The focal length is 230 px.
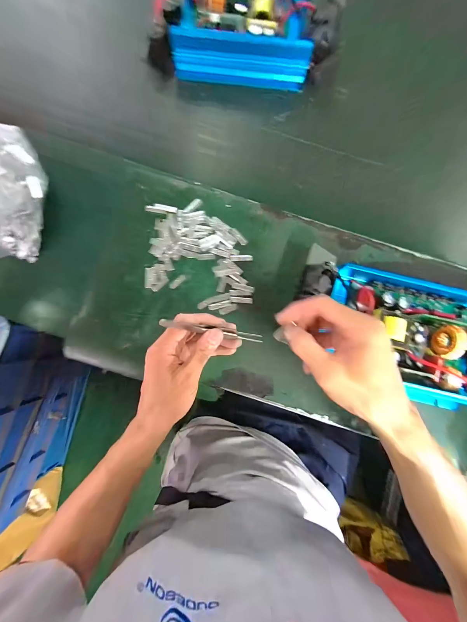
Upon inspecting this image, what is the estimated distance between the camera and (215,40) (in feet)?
1.173

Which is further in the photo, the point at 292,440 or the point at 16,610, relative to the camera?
the point at 292,440

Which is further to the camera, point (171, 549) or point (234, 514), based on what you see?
point (234, 514)

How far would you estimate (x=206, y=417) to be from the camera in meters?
0.450

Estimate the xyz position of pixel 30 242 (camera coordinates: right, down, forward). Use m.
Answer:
(-0.296, -0.100, 0.341)

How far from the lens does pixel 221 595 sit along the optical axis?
21.0 centimetres

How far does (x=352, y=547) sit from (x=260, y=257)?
1.105m

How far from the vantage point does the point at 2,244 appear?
33.1cm

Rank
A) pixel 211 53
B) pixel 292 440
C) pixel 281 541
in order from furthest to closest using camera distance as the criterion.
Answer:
1. pixel 292 440
2. pixel 211 53
3. pixel 281 541

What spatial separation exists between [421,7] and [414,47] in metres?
0.094

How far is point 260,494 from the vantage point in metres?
0.346

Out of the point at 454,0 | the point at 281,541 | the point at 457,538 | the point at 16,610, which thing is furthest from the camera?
the point at 454,0

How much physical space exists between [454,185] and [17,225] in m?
1.680

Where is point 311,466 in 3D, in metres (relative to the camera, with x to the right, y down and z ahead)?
(0.150, 0.300, 0.452)

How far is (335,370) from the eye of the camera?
0.191 metres

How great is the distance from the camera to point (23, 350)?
53.6 centimetres

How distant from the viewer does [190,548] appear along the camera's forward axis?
9.95 inches

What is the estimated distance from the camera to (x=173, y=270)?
346 mm

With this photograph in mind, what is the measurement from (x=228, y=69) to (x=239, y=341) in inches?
17.43

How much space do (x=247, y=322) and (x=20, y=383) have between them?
0.586 meters

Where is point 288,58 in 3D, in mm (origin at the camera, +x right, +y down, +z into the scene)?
(85, -393, 363)

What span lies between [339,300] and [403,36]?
1191 mm

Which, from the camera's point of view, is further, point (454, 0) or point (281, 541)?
point (454, 0)
